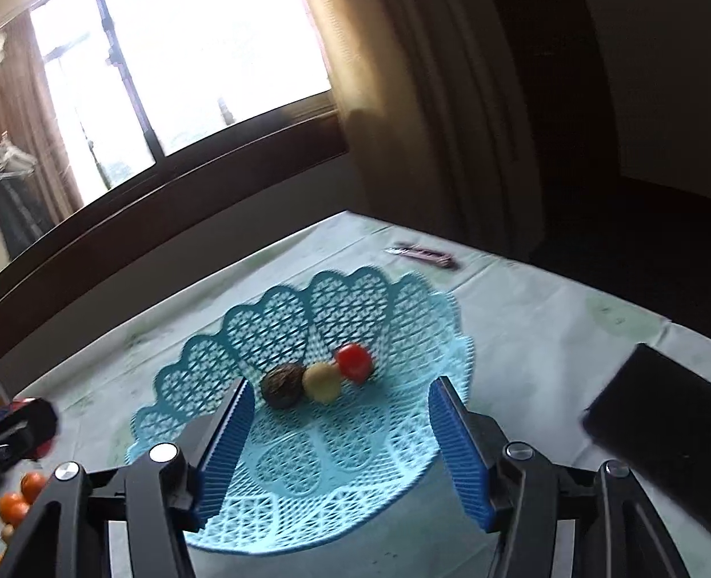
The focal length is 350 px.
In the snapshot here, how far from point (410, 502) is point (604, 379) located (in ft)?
0.444

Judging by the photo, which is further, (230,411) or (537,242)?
(537,242)

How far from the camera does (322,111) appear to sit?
2.877 ft

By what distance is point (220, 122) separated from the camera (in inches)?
31.09

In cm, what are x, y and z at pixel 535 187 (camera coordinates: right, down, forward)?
(71.4, -40.3, 122.3)

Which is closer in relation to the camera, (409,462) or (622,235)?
(409,462)

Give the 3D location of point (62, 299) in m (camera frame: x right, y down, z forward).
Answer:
(-0.678, 0.021, 0.605)

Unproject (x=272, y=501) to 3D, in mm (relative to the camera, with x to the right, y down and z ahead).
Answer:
(-47, 122, 172)

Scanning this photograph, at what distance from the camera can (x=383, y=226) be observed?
48.4 cm

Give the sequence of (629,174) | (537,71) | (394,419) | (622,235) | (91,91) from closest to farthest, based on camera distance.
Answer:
1. (394,419)
2. (91,91)
3. (537,71)
4. (622,235)
5. (629,174)

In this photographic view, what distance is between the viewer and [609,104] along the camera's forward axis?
4.842 ft

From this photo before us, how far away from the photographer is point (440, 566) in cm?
12.0

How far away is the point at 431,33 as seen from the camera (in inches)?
25.94

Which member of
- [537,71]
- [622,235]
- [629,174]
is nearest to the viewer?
[537,71]

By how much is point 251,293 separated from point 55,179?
0.720 metres

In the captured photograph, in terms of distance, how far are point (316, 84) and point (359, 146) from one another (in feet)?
0.882

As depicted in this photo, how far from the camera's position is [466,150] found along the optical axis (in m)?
0.800

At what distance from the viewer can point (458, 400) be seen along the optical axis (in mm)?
98

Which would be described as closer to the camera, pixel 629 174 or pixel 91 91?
pixel 91 91

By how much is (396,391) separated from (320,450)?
0.061 metres

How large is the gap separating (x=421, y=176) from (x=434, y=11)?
0.441m

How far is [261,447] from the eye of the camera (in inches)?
8.36

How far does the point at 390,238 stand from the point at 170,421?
0.328m
